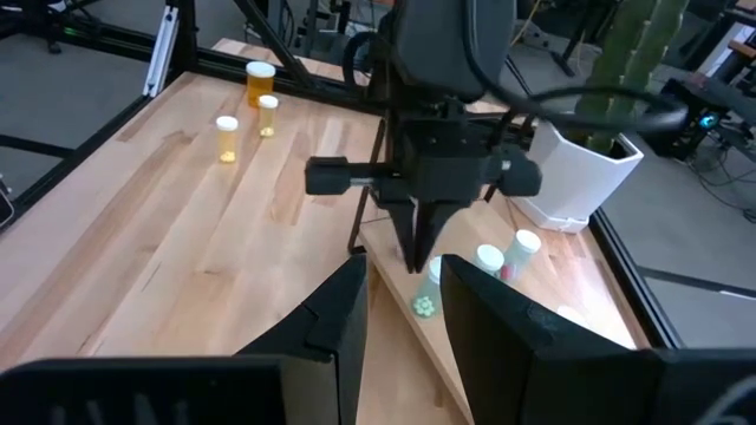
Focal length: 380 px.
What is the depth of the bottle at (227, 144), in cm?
52.0
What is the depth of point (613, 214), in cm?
230.4
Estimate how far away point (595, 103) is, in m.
0.496
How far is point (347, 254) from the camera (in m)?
0.453
